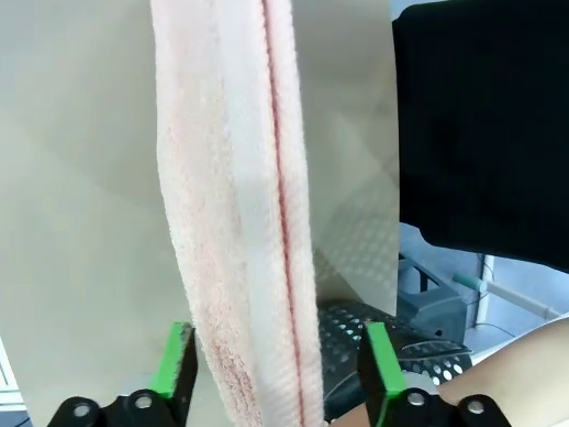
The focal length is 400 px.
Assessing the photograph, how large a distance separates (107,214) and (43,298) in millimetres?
144

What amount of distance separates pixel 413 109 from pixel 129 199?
1.395ft

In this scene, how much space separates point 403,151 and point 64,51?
0.504 metres

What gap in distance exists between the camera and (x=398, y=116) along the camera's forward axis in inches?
23.28

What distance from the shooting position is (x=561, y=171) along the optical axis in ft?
1.146

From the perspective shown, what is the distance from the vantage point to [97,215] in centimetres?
44.8

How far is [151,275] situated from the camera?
1.576 feet

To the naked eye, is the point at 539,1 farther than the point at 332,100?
No

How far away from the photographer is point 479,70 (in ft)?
1.413

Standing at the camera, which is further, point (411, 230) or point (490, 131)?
point (411, 230)

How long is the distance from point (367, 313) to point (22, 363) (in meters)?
0.485

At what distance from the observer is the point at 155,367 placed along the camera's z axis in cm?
50.1

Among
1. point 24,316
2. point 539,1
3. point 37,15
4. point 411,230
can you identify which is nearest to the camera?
point 539,1

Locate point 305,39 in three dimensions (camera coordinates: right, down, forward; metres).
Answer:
(0.030, -0.232, 0.496)

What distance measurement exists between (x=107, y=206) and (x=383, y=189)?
1.250 feet

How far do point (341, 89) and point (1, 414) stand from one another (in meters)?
1.838

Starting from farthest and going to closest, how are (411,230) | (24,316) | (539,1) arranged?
(411,230)
(24,316)
(539,1)

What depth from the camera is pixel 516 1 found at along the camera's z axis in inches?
14.22

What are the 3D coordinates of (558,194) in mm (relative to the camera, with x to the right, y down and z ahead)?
(300, -25, 362)

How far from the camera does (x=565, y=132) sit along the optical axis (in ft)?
1.097

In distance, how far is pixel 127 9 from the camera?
41.9cm

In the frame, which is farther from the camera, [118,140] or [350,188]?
[350,188]

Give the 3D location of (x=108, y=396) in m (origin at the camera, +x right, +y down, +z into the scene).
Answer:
(-0.250, 0.259, 0.484)
